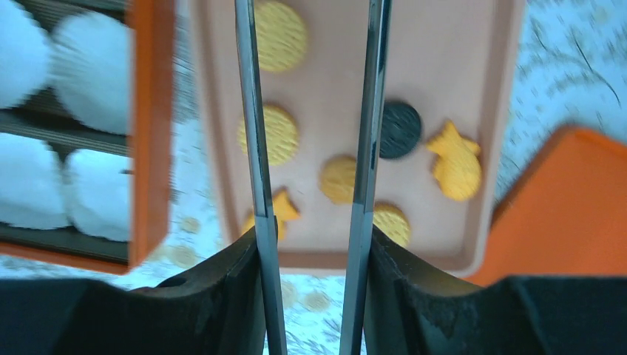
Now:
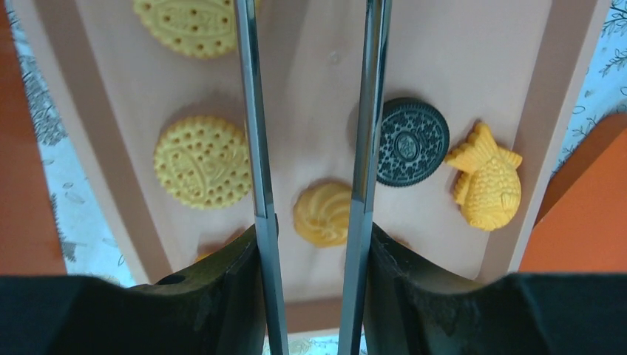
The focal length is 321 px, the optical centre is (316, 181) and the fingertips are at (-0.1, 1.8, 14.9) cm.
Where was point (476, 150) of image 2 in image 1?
[446, 140]
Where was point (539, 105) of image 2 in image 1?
[487, 109]
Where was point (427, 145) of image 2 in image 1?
[408, 131]
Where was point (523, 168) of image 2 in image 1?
[482, 154]
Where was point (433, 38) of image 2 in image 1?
[410, 64]
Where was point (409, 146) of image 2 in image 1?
[397, 131]
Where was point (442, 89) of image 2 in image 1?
[419, 97]
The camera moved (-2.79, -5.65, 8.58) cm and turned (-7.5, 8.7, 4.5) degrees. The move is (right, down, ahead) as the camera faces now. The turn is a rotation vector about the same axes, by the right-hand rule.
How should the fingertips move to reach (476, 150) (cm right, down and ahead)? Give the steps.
In image 1: (446, 140)
Lens distortion: small
Corrected for the turn = (446, 140) rotated by (7.5, -8.7, -4.5) degrees = (390, 91)
Disparity in x = 390 − 476 = -86 px
Pixels from centre = 390 − 316 = 74 px
Depth = (focal length × move right − pixels from centre × move ahead) ÷ disparity = (321 × (-2.79) − 74 × 8.58) ÷ (-86) = (-895.59 − 634.92) ÷ (-86) = -1530.51 ÷ (-86) = 17.8 cm
Right of the camera = (x − centre x) × depth ÷ focal length = (476 − 316) × 17.8 ÷ 321 = 8.9 cm
Down from the camera = (y − centre y) × depth ÷ focal length = (150 − 181) × 17.8 ÷ 321 = -1.7 cm
Offset = (right, down, depth) − fingertips = (8.9, -1.7, 17.8) − (-0.1, 1.8, 14.9) = (9.0, -3.5, 2.9) cm
If I closed now, would that point be between the fingertips? no
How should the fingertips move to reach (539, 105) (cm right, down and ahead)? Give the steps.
In image 1: (487, 109)
Lens distortion: small
Corrected for the turn = (487, 109) rotated by (7.5, -8.7, -4.5) degrees = (427, 58)
Disparity in x = 427 − 539 = -112 px
Pixels from centre = 427 − 316 = 111 px
Depth = (focal length × move right − pixels from centre × move ahead) ÷ disparity = (321 × (-2.79) − 111 × 8.58) ÷ (-112) = (-895.59 − 952.38) ÷ (-112) = -1847.97 ÷ (-112) = 16.5 cm
Right of the camera ≈ 11.6 cm
Down from the camera ≈ -4.0 cm
Offset = (right, down, depth) − fingertips = (11.6, -4.0, 16.5) − (-0.1, 1.8, 14.9) = (11.7, -5.8, 1.6) cm
If I closed now, would that point be between the fingertips? no
